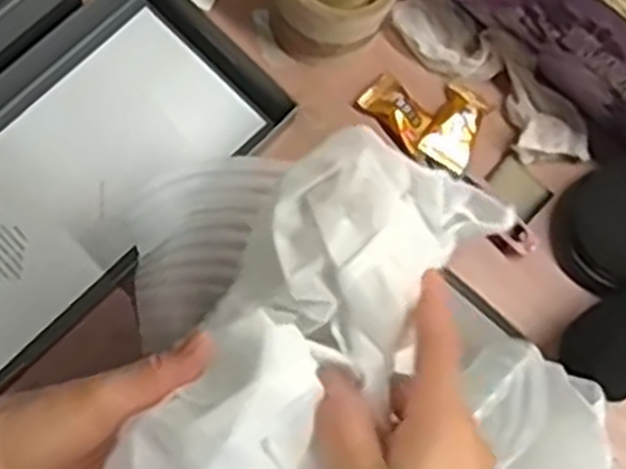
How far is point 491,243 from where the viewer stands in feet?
2.30

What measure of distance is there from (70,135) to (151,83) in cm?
7.6

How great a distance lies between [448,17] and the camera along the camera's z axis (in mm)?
737

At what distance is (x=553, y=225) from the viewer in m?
0.70

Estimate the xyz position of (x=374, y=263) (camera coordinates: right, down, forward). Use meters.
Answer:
(0.025, 0.012, 0.400)

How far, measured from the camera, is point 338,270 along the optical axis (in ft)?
1.30

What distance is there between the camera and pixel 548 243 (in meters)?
0.70

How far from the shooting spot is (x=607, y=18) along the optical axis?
2.044ft

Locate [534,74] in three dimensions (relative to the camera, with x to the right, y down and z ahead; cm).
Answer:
(16.4, -12.0, 71.8)

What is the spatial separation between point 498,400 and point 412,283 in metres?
0.19

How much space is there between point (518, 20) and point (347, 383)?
0.39 meters

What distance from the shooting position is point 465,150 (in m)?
0.69

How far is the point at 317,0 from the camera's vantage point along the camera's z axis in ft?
2.08

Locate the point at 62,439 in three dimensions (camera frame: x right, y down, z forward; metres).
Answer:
(-0.110, 0.090, 0.386)

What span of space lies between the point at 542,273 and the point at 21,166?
1.282ft

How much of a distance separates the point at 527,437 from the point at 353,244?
0.26 meters

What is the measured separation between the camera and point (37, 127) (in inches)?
25.77
